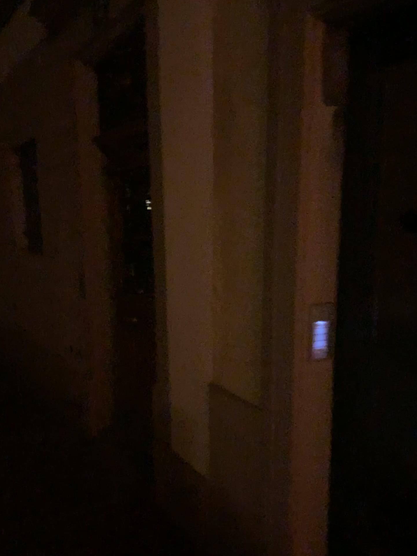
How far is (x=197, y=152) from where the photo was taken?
1.95 meters

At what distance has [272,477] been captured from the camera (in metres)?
1.72

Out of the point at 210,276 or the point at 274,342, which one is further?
the point at 210,276

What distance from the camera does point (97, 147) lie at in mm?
3073

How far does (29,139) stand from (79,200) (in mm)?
1228

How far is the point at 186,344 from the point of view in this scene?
2.16 meters

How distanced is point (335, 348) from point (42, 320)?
3.18 metres

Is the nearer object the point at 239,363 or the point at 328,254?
the point at 328,254

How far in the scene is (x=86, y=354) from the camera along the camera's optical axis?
337 cm

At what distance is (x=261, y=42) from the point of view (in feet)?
5.23

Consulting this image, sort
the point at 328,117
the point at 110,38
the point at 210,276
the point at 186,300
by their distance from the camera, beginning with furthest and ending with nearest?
the point at 110,38 → the point at 186,300 → the point at 210,276 → the point at 328,117

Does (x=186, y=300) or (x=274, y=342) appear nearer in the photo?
(x=274, y=342)

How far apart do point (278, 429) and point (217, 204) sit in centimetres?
89

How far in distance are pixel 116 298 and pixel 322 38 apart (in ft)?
7.33

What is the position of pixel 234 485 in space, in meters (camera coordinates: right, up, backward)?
(0.11, -0.86, -1.93)

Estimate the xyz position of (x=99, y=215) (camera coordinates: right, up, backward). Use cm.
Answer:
(-73, 42, -314)

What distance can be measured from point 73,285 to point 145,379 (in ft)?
3.13

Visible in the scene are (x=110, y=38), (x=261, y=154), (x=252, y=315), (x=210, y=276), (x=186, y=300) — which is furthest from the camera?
(x=110, y=38)

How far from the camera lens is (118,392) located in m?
3.35

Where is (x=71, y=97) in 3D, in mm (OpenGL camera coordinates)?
(-924, 1213, -3123)

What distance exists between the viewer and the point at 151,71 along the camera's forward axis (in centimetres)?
217

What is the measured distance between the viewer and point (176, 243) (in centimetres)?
215

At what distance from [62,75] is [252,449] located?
276 centimetres
